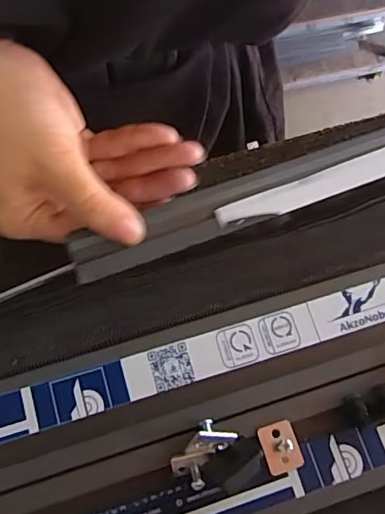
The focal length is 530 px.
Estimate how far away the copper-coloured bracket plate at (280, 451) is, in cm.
23.7
